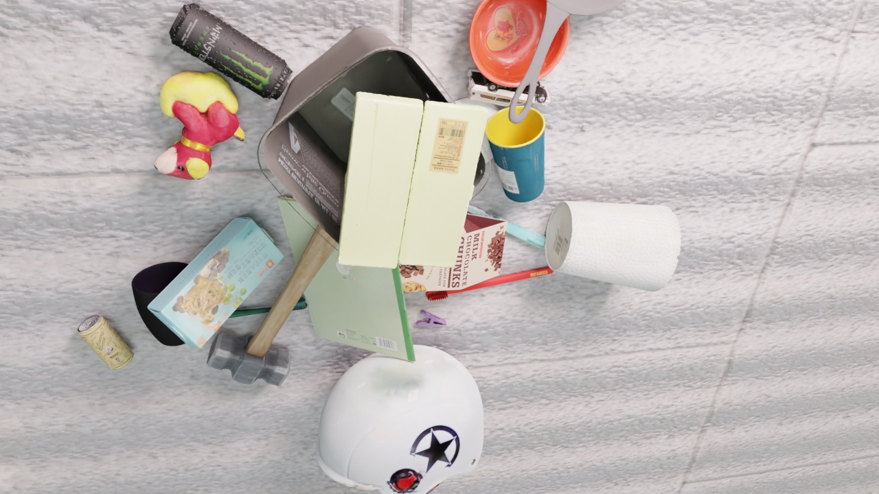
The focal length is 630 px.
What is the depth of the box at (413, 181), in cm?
64.7
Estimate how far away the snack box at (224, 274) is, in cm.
84.2
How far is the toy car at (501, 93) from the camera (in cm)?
84.1
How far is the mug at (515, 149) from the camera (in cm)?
86.2
